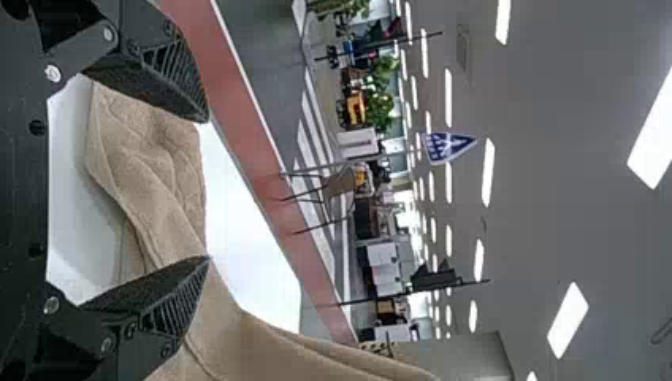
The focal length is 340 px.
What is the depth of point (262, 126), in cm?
333.4
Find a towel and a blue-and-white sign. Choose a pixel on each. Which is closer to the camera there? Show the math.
Towel: at (222, 337), depth ~ 45.3 cm
Blue-and-white sign: at (446, 145), depth ~ 336.5 cm
Compare the depths: 45.3 < 336.5
Closer to the camera: towel
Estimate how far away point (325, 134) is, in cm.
709.1
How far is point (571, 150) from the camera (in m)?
3.04
